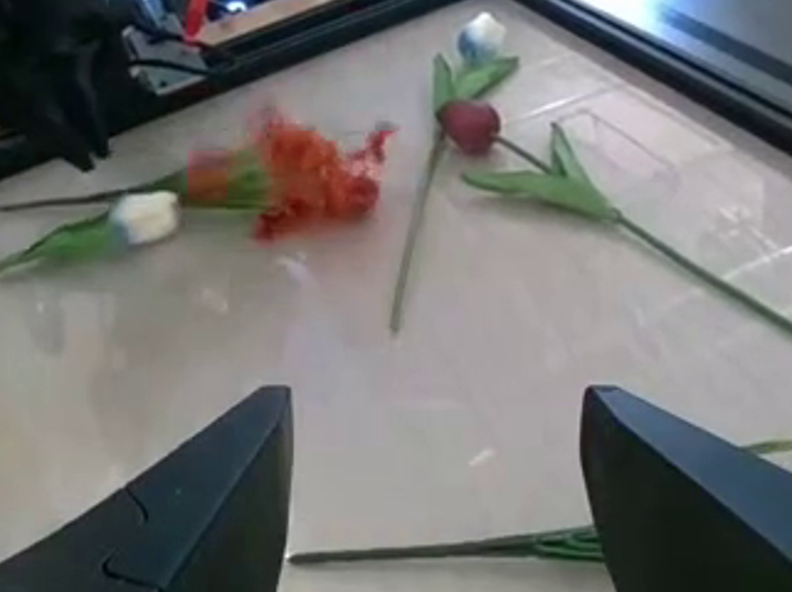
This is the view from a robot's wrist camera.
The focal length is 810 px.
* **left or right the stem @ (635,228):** Right
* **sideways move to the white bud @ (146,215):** 0.154 metres left
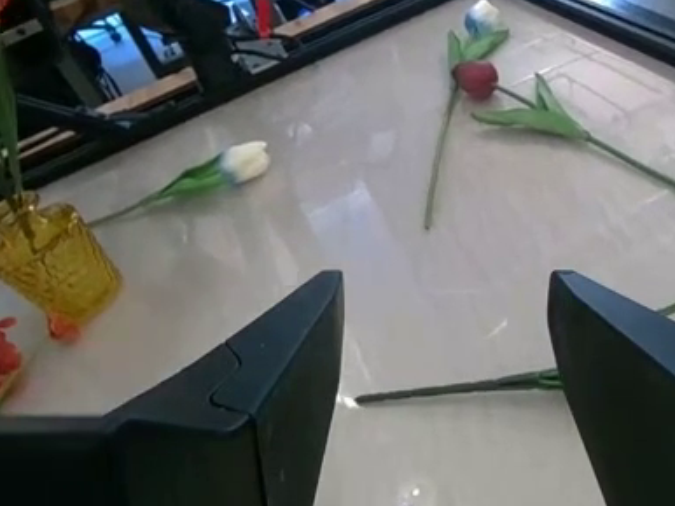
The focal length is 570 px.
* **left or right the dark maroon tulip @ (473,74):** Right
